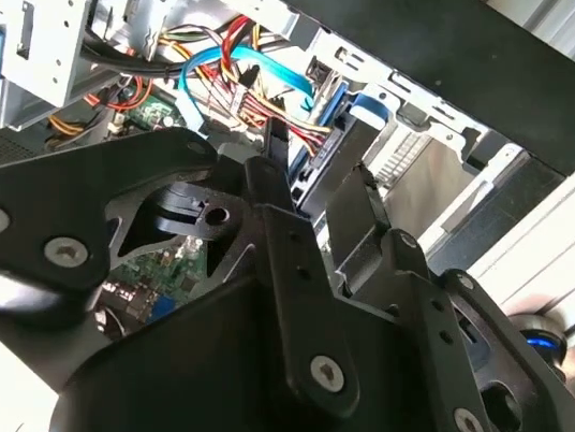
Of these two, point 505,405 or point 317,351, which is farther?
point 505,405

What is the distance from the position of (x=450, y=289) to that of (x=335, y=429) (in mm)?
69

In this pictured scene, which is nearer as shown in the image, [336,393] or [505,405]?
[336,393]

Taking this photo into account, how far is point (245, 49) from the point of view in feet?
0.689

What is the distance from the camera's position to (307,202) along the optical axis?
229 millimetres

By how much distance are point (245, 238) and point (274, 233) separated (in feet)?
0.040

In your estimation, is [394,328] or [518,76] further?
[518,76]

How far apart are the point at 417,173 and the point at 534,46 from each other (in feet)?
0.618

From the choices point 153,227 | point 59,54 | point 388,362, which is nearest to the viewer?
point 388,362

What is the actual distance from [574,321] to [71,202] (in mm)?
496

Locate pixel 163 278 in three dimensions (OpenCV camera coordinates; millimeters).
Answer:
(-139, 70, 478)

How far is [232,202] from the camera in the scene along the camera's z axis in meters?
0.110

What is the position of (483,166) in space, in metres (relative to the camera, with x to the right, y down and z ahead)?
(0.085, -0.022, 0.183)

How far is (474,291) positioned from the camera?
0.120 m

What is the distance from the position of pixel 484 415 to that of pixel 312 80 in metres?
0.263

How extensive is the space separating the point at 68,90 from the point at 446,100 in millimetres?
181

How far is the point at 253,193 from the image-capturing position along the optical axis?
108 millimetres

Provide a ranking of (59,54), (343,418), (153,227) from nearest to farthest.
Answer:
(343,418)
(153,227)
(59,54)

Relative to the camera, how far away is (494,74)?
0.158 metres

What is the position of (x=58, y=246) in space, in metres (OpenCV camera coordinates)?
(-0.037, 0.005, 0.068)

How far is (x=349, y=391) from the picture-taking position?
2.58 inches

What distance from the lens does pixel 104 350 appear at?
62mm

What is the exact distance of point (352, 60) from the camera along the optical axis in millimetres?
170
